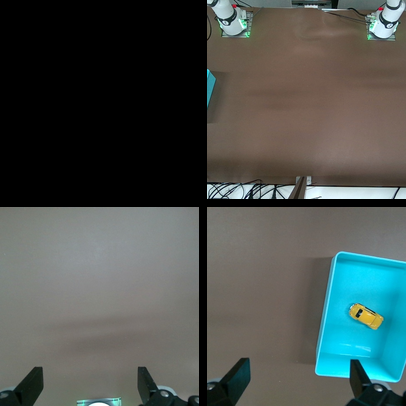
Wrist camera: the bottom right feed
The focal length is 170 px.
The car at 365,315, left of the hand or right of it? right
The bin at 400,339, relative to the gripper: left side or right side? right
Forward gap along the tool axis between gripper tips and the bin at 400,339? around 29.5cm
